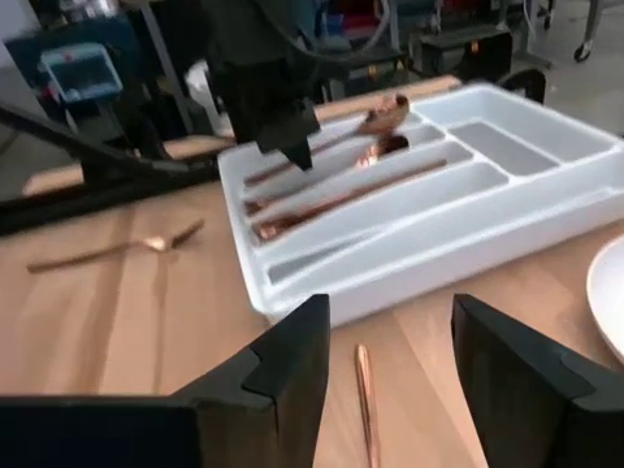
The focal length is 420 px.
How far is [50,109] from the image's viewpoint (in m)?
2.42

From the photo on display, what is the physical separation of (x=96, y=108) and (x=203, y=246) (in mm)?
2399

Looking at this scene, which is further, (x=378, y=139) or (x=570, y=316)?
(x=378, y=139)

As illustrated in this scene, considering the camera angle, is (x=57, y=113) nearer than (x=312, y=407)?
No

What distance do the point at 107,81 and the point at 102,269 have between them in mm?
2248

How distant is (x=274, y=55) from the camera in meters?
0.35

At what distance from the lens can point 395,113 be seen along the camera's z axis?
509 mm

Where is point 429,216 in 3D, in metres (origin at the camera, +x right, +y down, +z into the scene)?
(0.103, -0.015, 0.359)

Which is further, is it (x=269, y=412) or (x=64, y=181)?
(x=64, y=181)

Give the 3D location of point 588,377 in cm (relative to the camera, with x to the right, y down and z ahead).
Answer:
(4.2, 2.2, 6.0)

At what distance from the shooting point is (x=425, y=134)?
0.50m

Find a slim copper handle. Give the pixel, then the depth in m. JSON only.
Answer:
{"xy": [364, 395], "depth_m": 0.282}

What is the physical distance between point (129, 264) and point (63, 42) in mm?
2283

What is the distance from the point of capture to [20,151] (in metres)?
3.17

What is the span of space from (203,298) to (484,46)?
2386 mm

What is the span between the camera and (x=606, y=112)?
2.36 metres

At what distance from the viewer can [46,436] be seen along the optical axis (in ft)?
0.12

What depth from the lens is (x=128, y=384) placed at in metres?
0.33
